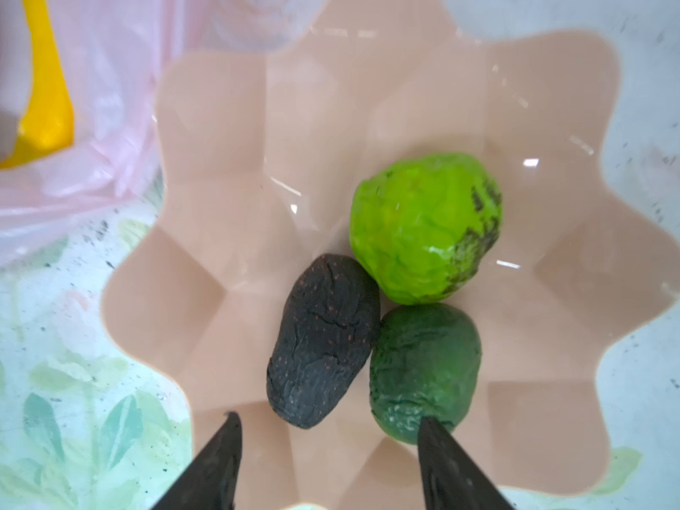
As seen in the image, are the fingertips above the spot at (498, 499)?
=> Yes.
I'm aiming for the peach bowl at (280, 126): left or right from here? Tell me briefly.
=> Left, no doubt.
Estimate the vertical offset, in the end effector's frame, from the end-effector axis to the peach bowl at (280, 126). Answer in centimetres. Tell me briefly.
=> About 8.2 cm up.
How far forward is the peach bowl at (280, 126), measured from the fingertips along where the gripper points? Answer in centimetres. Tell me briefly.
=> 10.3 cm.
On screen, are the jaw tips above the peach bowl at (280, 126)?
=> No.
